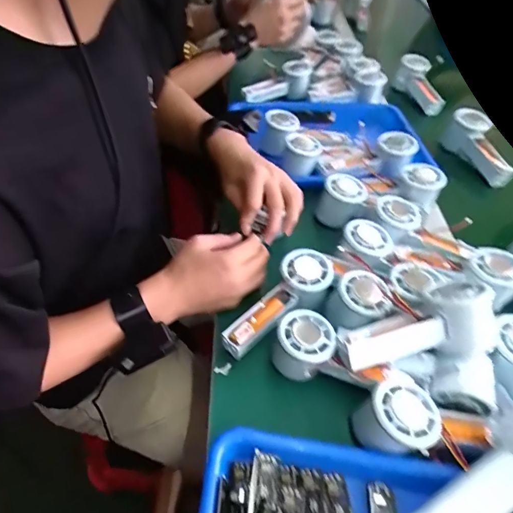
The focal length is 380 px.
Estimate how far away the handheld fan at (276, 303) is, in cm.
43.6
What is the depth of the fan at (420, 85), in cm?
83.0
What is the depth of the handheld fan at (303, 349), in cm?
40.4
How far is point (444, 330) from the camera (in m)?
0.344
